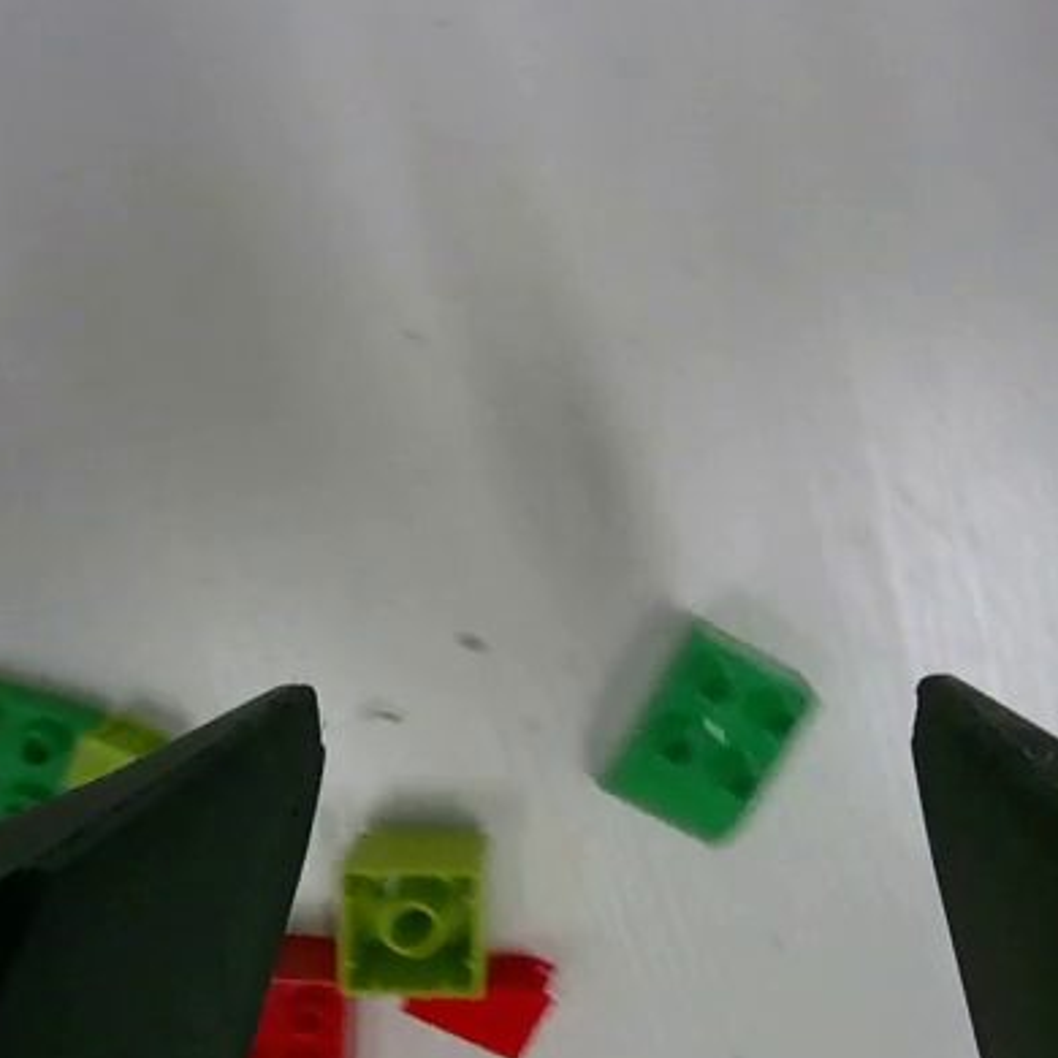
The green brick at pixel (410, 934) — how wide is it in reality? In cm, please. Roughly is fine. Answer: ~3 cm.
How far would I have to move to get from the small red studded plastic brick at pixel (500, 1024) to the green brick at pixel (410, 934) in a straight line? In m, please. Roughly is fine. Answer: ~0.03 m.
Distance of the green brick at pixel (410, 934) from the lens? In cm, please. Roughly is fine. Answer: ~24 cm.
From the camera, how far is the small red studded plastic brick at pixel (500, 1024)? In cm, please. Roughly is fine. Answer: ~25 cm.
